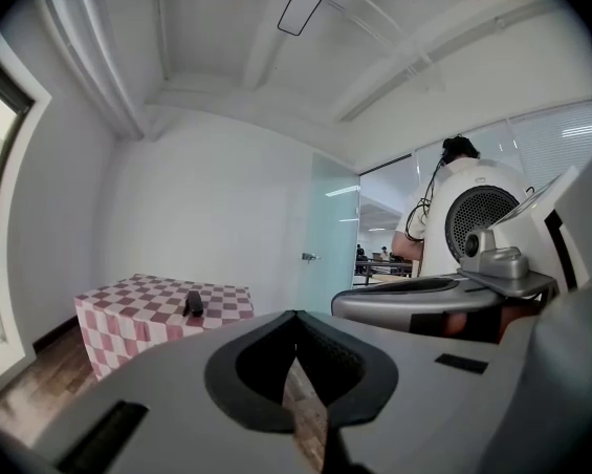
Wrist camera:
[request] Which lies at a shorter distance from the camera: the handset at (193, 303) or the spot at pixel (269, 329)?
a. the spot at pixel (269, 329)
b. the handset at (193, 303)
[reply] a
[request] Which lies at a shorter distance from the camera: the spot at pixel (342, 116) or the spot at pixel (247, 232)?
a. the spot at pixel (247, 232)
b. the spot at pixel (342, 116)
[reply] a
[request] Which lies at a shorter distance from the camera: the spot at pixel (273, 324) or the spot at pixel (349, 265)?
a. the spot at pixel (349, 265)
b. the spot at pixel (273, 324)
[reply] b
